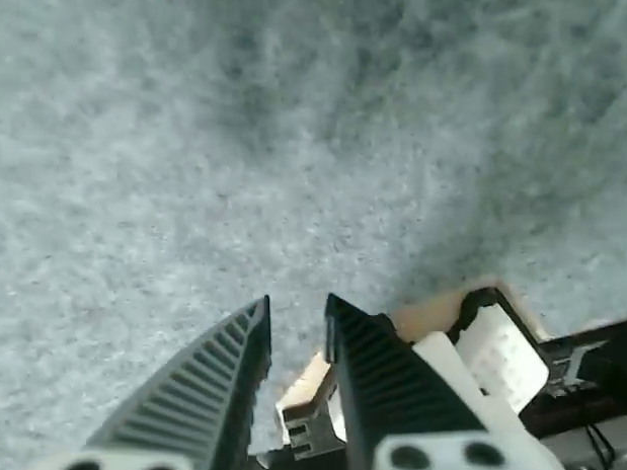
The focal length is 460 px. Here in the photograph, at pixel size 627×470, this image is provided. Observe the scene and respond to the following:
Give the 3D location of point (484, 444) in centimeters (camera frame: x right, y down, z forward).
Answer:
(2.8, 3.4, 7.6)

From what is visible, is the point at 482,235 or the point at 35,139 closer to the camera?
the point at 35,139

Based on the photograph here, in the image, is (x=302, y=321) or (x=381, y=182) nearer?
(x=381, y=182)

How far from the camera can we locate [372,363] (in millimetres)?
100

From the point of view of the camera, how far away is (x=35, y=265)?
0.520ft

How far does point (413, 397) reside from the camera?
89mm

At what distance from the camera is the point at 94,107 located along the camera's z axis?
0.439ft

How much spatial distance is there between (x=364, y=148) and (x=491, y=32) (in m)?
0.053

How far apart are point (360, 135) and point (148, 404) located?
105 mm

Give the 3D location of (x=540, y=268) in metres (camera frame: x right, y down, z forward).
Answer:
(0.104, 0.016, 0.210)

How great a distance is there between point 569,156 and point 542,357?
0.369 feet

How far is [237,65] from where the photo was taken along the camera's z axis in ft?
0.442

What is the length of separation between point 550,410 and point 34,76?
1.006 feet

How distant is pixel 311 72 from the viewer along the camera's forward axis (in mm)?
140

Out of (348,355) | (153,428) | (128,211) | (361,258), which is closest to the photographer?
(153,428)

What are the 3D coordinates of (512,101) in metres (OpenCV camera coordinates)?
(0.069, -0.046, 0.160)

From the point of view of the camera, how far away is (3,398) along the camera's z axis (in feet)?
0.622

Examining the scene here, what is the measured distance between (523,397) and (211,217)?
7.28 inches

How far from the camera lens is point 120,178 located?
147mm

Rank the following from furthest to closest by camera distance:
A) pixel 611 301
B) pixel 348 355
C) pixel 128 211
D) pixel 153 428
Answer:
pixel 611 301 → pixel 128 211 → pixel 348 355 → pixel 153 428

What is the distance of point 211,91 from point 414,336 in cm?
15.0

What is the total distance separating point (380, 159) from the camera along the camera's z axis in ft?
0.527

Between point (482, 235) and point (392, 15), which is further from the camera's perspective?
point (482, 235)
